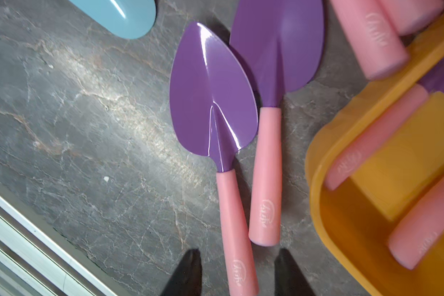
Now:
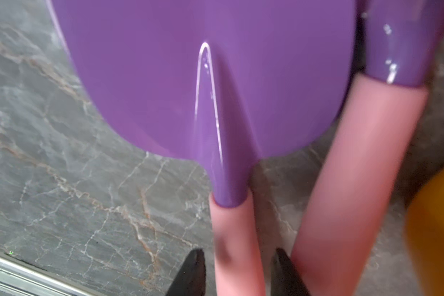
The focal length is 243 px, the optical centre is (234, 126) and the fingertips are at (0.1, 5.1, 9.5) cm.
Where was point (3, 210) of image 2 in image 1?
[103, 209]
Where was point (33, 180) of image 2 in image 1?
[129, 182]
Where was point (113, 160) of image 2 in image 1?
[172, 164]
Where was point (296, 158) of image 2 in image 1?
[250, 150]
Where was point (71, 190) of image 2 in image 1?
[146, 187]
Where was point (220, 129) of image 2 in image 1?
[218, 138]
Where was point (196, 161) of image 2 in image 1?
[209, 159]
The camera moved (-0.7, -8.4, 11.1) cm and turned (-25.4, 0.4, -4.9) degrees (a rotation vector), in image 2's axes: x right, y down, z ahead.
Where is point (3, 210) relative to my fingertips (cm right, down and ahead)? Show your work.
Same point in image 1: (103, 209)
Lens distortion: small
Without the rotation = (103, 209) rotated by (25.4, -0.4, 4.9) degrees = (104, 87)
Disparity in y = 87 - 210 = -123 px
Pixels from centre = 87 - 126 = -39 px
Depth = (focal length * move down - pixels from centre * move ahead) / disparity = (243 * (-8.4) - (-39) * 11.1) / (-123) = (-2041.2 - (-432.9)) / (-123) = -1608.3 / (-123) = 13.1 cm
Right of the camera ~ -12.5 cm
Down from the camera ~ 4.3 cm
From the fingertips = (right, down, depth) - fingertips = (-12.5, 4.3, 13.1) - (0.1, 5.1, 9.5) = (-12.6, -0.8, 3.6) cm
Between the fingers? no
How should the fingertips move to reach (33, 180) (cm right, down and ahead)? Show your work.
Same point in image 1: (129, 182)
Lens distortion: small
Without the rotation = (129, 182) rotated by (25.4, -0.4, 4.9) degrees = (127, 63)
Disparity in y = 63 - 180 = -117 px
Pixels from centre = 63 - 126 = -63 px
Depth = (focal length * move down - pixels from centre * move ahead) / disparity = (243 * (-8.4) - (-63) * 11.1) / (-117) = (-2041.2 - (-699.3)) / (-117) = -1341.9 / (-117) = 11.5 cm
Right of the camera ~ -9.5 cm
Down from the camera ~ 2.4 cm
From the fingertips = (right, down, depth) - fingertips = (-9.5, 2.4, 11.5) - (0.1, 5.1, 9.5) = (-9.6, -2.7, 2.0) cm
Between the fingers? no
